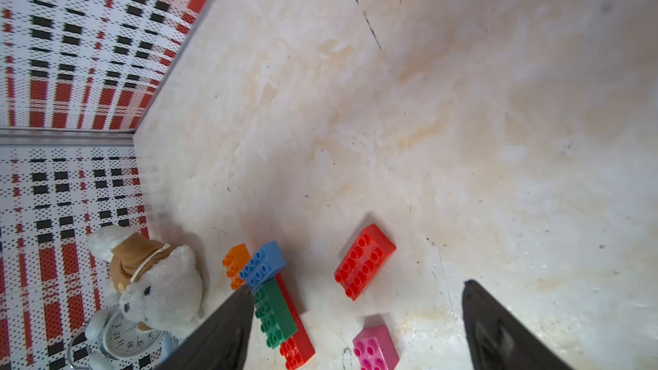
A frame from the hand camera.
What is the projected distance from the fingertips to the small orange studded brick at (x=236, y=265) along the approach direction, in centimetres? The approach-axis offset between the TCP and the small orange studded brick at (x=236, y=265) is 17.3 cm.
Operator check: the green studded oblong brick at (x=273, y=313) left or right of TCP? In this image, the green studded oblong brick at (x=273, y=313) sits on the gripper's left.
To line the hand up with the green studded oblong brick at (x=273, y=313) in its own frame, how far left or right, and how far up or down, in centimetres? The in-plane displacement from the gripper axis to the green studded oblong brick at (x=273, y=313) amounts to 9.4 cm left and 18.6 cm down.
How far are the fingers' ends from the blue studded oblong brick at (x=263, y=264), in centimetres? Straight-line range from the fingertips to the blue studded oblong brick at (x=263, y=264): 22.6 cm.
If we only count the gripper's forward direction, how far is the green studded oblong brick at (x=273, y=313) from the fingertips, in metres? In the pointing direction, the distance still to close between the jaws and the green studded oblong brick at (x=273, y=313) is 0.119 m.
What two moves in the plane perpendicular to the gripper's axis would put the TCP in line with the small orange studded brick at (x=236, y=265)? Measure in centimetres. To line the gripper up with the small orange studded brick at (x=236, y=265) in its own frame, it should move 15.9 cm left and 17.6 cm down.
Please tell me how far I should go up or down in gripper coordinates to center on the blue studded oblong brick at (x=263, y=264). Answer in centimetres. The up/down offset of the blue studded oblong brick at (x=263, y=264) from the tool axis, in the gripper's frame, is 13.9 cm down.
